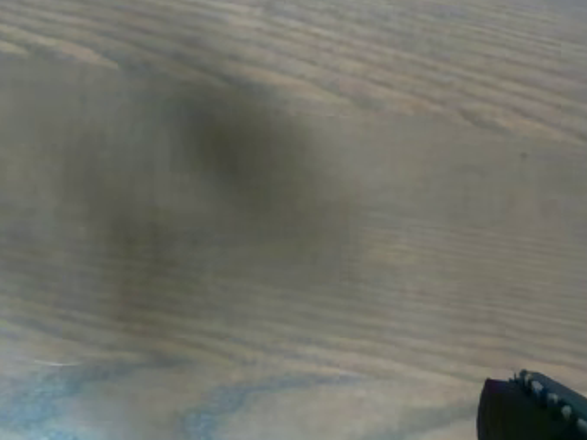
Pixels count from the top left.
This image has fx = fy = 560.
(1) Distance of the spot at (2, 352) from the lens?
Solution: It's roughly 29.4cm from the lens.
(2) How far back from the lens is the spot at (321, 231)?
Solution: Maybe 36.3cm.
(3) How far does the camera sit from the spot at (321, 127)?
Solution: It's roughly 38.6cm from the lens.
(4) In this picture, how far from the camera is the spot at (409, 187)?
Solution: 38.8cm.
